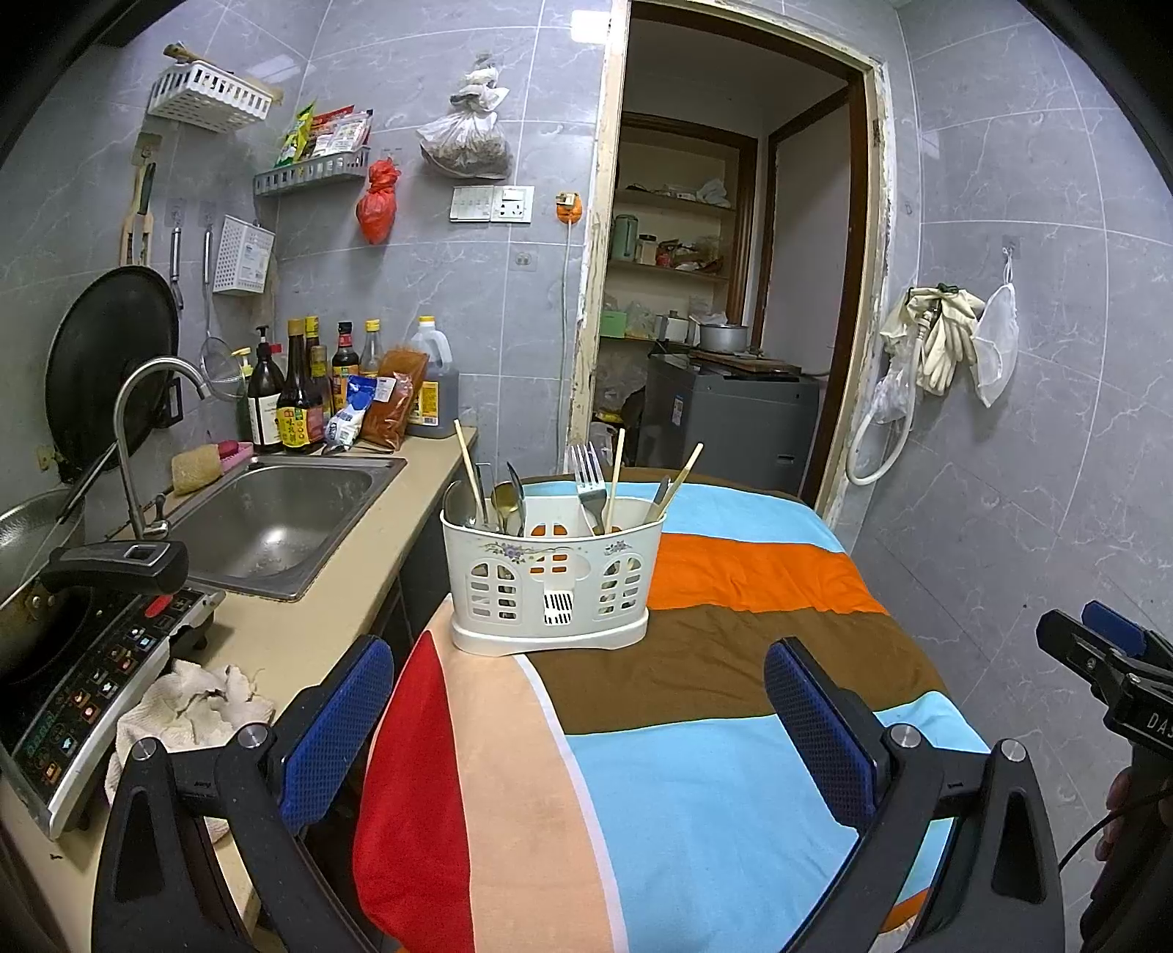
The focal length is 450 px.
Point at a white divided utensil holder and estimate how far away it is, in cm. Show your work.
Pixel: (551, 587)
Opposite edges: (450, 580), (653, 567)
Size in the image = √((653 − 450)² + (580 − 567)²) = 203 px
Physical size ≈ 17.3 cm
Distance from the camera = focal length × physical size ÷ size in the image = 450 × 17.3 ÷ 203 = 38.3 cm
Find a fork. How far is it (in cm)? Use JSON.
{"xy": [580, 458], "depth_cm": 41.3}
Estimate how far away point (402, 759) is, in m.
0.270
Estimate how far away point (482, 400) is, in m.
0.963
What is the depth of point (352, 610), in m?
0.406
